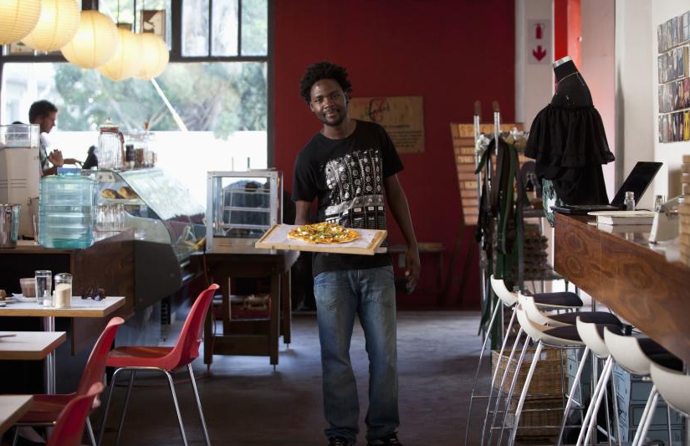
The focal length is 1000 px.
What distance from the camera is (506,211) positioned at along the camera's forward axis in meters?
7.03

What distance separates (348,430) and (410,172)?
5.99m

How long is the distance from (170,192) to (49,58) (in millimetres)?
3502

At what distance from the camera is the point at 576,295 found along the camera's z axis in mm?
4843

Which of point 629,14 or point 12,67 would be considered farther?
point 12,67

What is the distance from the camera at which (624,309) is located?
3651 millimetres

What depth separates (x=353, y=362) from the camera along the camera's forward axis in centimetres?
762

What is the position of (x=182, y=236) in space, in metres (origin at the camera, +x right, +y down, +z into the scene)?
(-1.27, 0.10, 7.82)

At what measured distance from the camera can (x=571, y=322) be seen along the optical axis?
4.21 metres

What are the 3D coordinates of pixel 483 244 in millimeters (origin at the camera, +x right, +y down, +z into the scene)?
(1050, 166, 7642)

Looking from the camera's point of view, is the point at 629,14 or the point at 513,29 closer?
the point at 629,14

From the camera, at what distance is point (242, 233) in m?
7.44

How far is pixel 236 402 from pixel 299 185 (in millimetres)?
1981

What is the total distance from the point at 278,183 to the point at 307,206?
8.67 feet

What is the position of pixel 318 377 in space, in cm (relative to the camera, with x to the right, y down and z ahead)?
(-19, 110, 712)

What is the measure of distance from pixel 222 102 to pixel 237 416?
5.44 metres

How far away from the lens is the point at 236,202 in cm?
753

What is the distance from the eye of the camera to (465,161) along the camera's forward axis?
948 cm

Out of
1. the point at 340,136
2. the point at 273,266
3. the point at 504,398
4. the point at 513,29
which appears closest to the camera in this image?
the point at 340,136

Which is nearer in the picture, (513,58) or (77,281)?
(77,281)

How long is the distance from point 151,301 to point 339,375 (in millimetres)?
2377

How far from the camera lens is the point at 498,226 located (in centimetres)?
719

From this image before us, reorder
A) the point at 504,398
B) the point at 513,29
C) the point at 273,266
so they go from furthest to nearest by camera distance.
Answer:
the point at 513,29, the point at 273,266, the point at 504,398
